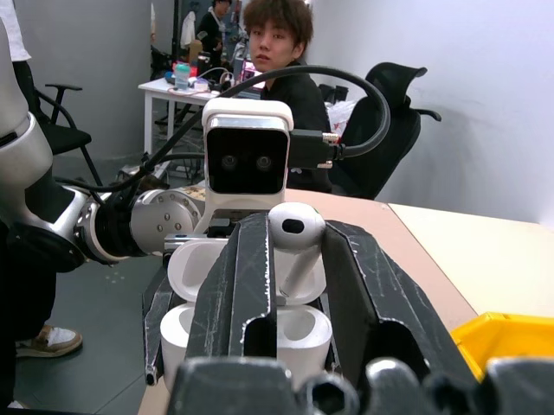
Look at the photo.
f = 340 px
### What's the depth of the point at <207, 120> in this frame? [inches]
6.5in.

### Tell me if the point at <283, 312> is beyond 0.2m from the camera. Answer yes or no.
No.

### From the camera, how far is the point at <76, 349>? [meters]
1.025m.

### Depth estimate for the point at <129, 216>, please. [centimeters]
27.6cm.

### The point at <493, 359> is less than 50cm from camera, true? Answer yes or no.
Yes.

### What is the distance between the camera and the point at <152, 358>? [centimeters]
10.0cm.

